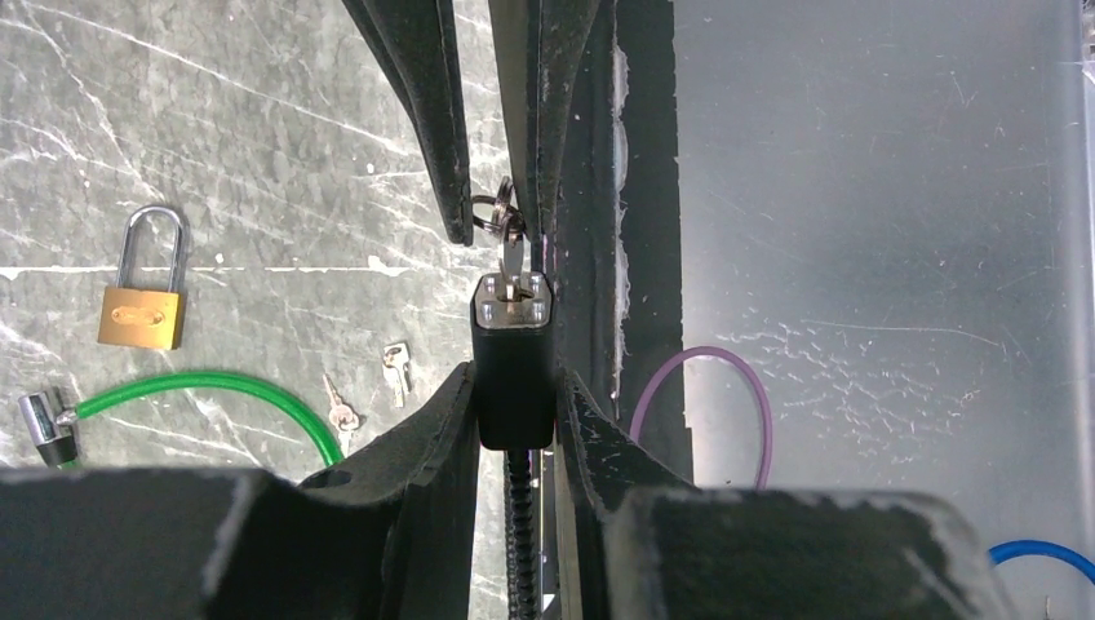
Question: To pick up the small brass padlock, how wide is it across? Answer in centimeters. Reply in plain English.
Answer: The width of the small brass padlock is 5.2 cm.

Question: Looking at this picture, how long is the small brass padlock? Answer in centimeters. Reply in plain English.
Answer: The object referred to as the small brass padlock is roughly 11.7 cm long.

